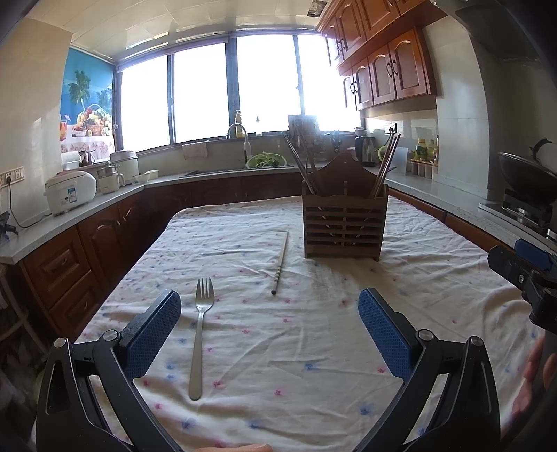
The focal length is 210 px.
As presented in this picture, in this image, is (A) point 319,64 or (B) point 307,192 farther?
(A) point 319,64

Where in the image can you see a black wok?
(526,178)

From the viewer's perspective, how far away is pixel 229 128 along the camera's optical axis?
1.48 m

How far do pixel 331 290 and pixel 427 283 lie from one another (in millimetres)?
163

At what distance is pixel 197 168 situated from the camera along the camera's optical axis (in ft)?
5.85

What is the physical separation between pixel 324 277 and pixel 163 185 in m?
1.32

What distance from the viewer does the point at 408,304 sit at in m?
0.23

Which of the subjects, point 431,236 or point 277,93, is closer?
point 431,236

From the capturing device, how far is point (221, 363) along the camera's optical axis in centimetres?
18.3

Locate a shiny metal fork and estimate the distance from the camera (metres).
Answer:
(199, 330), 0.224 metres

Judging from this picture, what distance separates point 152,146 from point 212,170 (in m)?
0.69

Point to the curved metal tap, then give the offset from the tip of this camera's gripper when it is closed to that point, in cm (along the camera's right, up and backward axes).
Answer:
(247, 148), offset (-16.8, 68.4, -153.4)

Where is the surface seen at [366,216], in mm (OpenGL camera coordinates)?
(159, 19, -322)

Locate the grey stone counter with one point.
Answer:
(53, 229)

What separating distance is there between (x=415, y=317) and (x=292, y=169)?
1.20m

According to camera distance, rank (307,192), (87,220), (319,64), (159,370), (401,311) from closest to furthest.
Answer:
(159,370) < (401,311) < (307,192) < (87,220) < (319,64)

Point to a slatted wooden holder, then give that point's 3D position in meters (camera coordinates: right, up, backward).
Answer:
[344, 222], at (0.126, 0.010, -0.337)

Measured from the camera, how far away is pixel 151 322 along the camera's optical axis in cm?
7.5

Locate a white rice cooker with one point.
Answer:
[69, 191]

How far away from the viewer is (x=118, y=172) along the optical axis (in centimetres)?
133.5

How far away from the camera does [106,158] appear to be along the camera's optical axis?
1.49m

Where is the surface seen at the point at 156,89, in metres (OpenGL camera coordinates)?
(-1.041, 1.305, -1.502)

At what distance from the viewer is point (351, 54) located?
3.265 ft
